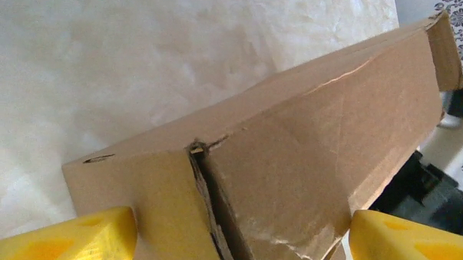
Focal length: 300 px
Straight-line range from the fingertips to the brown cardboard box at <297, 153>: 30 millimeters.
